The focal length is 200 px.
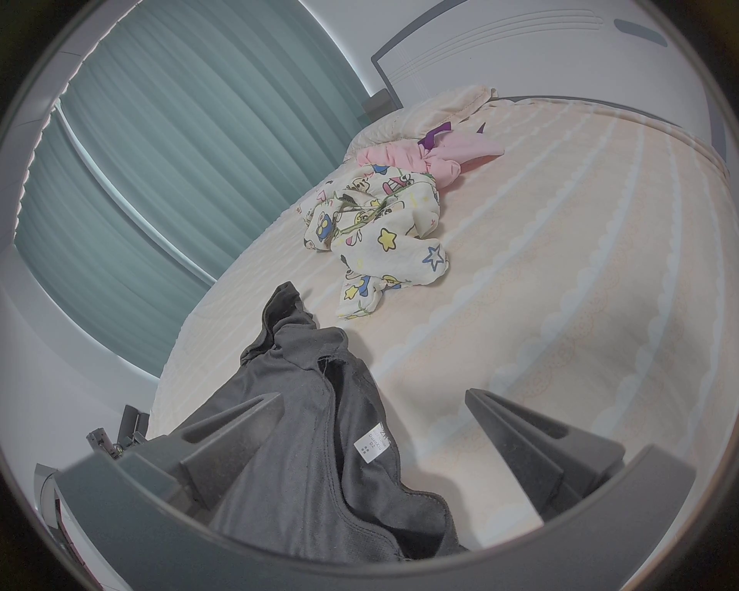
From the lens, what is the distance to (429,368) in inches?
6.19

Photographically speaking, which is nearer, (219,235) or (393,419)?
(393,419)

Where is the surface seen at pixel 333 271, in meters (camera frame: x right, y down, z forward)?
(-0.058, -0.039, 0.323)

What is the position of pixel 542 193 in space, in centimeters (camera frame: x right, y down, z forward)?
(22.4, -13.2, 18.9)

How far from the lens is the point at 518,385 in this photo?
0.114 m

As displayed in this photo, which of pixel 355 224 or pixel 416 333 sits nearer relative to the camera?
pixel 416 333

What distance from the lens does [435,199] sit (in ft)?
0.797

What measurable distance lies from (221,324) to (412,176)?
2.045 ft

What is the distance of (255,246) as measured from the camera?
2.900ft

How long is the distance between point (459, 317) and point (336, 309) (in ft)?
0.463

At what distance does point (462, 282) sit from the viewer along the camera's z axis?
18.7cm

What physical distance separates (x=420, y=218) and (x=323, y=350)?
6.72 inches

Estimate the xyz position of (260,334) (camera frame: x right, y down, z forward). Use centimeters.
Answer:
(-17.2, 6.1, 28.9)

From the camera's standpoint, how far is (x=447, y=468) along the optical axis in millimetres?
105

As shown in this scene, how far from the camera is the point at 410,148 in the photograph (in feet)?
0.990

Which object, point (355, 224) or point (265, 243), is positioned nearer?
point (355, 224)

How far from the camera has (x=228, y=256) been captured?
1.315 meters

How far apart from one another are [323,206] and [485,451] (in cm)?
38.9

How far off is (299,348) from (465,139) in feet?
1.433

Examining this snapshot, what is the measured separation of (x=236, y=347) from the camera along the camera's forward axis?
37.0cm

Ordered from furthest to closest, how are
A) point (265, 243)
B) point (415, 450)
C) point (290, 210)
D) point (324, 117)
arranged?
point (324, 117)
point (290, 210)
point (265, 243)
point (415, 450)

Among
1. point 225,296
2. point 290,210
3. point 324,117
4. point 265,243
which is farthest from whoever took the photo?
point 324,117

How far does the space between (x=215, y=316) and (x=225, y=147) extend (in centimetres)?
113.5
